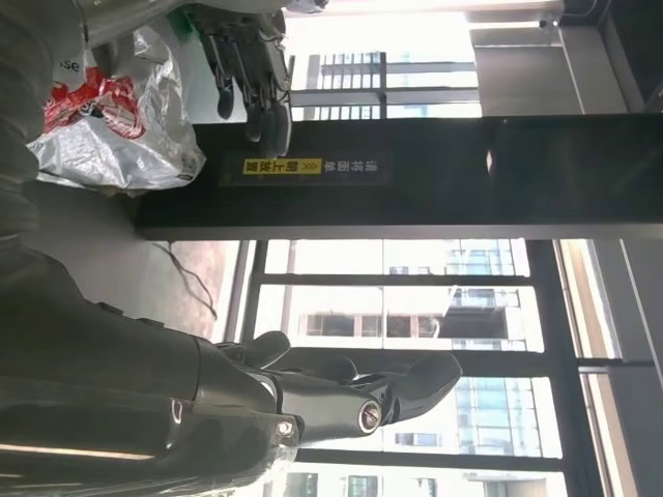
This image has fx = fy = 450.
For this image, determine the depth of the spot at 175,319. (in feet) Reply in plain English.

The spot at 175,319 appears at a camera distance of 2 feet.

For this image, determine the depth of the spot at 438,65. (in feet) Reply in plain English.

The spot at 438,65 appears at a camera distance of 13 feet.

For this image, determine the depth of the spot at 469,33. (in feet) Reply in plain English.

The spot at 469,33 appears at a camera distance of 13 feet.

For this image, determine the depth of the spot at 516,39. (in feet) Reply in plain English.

The spot at 516,39 appears at a camera distance of 12 feet.

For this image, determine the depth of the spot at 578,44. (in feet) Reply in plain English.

The spot at 578,44 appears at a camera distance of 12 feet.

